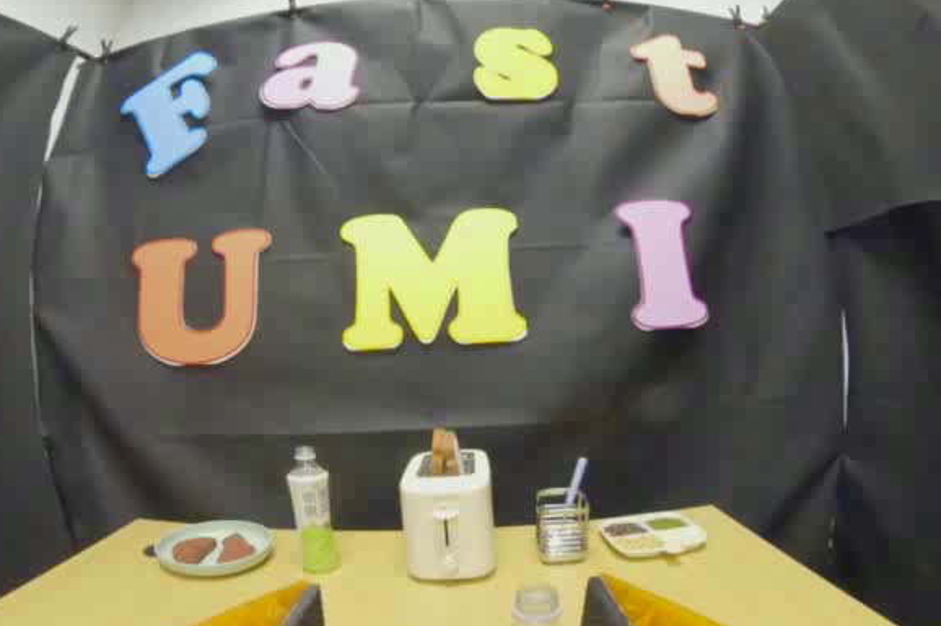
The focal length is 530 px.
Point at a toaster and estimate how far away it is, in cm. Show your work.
Location: (448, 517)
Edge pixels: (403, 519), (492, 513)
Span in pixels = sqrt((492 - 403)^2 + (519 - 513)^2) = 89 px
Actual span ≈ 12.0 cm
Depth = focal length * actual span / span in pixels = 530 * 12.0 / 89 = 71.5 cm
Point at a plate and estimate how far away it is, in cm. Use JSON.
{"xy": [212, 548], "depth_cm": 74.2}
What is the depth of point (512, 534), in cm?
85.8
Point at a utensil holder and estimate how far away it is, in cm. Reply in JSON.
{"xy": [562, 524], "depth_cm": 74.0}
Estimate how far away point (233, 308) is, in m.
0.96
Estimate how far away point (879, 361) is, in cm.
81.8
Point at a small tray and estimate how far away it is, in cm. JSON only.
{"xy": [655, 532], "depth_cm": 76.0}
